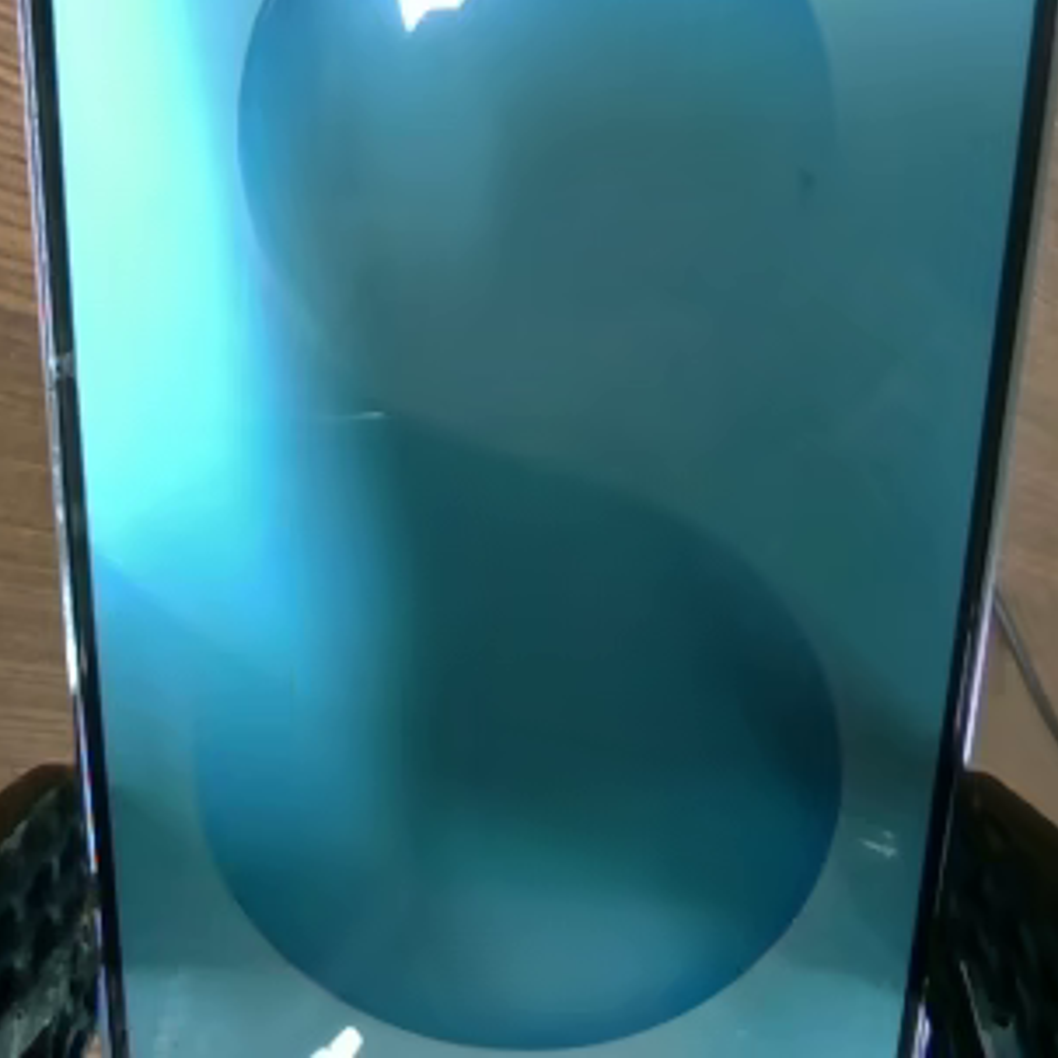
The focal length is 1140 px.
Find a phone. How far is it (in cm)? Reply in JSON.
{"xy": [539, 99], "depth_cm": 7.4}
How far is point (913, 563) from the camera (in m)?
0.08
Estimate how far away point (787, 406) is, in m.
0.08
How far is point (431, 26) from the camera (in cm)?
7.2
